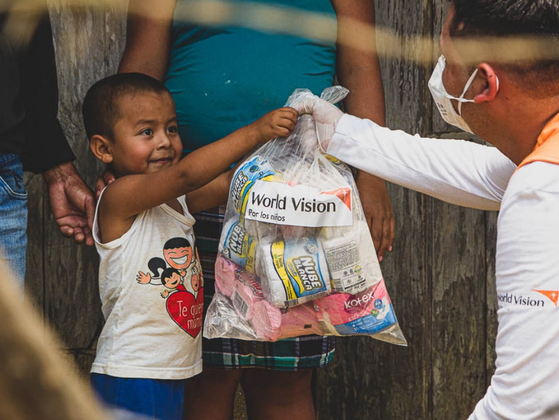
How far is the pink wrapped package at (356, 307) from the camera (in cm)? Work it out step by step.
Endpoints: (318, 320), (390, 299)
Physical size: about 12.2 cm
Size in pixels = sqrt((390 - 318)^2 + (320 - 299)^2) = 75 px
Focal length: about 1970 px
Depth = focal length * physical size / size in pixels = 1970 * 12.2 / 75 = 320.5 cm
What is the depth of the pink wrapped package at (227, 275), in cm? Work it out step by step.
Endpoints: (229, 260), (221, 293)
Physical size: about 5.7 cm
Size in pixels = sqrt((229 - 221)^2 + (293 - 260)^2) = 34 px
Depth = focal length * physical size / size in pixels = 1970 * 5.7 / 34 = 330.3 cm
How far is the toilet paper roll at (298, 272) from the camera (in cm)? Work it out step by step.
Endpoints: (257, 272), (328, 272)
Physical size: about 11.5 cm
Size in pixels = 328 - 257 = 71 px
Depth = focal length * physical size / size in pixels = 1970 * 11.5 / 71 = 319.1 cm
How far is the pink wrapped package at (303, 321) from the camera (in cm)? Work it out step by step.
Endpoints: (280, 330), (322, 330)
Physical size: about 7.0 cm
Size in pixels = 322 - 280 = 42 px
Depth = focal length * physical size / size in pixels = 1970 * 7.0 / 42 = 328.3 cm
